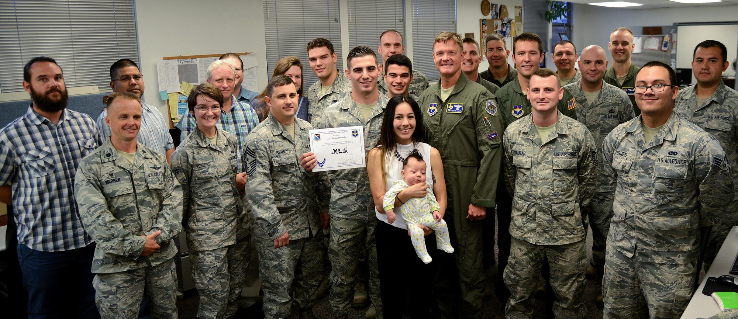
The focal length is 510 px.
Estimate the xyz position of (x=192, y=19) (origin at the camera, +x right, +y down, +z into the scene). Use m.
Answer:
(-1.64, -1.30, 4.72)

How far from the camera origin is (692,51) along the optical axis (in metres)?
9.70

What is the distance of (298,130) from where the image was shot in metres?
3.00

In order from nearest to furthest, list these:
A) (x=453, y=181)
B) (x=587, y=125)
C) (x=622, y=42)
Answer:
(x=453, y=181)
(x=587, y=125)
(x=622, y=42)

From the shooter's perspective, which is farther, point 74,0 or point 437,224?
point 74,0

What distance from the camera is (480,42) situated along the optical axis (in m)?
8.65

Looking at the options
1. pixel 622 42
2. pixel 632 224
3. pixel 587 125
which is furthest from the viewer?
pixel 622 42

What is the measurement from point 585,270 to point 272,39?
13.3 ft

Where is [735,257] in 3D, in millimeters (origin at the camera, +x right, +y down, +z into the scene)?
(1715, 459, 2381)

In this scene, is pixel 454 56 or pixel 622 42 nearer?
pixel 454 56

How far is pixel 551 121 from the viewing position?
9.16ft

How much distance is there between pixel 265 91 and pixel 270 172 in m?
0.77

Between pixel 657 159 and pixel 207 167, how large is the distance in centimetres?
229

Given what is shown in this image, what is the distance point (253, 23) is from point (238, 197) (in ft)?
9.16

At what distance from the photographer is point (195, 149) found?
112 inches

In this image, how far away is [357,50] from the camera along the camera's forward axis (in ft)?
9.80

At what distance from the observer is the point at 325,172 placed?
3086mm

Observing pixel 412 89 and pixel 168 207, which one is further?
pixel 412 89

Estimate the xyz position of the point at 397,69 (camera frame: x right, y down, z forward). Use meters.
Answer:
(0.17, -0.52, 2.96)

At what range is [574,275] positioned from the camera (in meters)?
2.77

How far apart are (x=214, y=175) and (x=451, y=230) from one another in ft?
4.54

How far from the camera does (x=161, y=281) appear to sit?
261 cm

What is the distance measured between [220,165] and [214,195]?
174mm
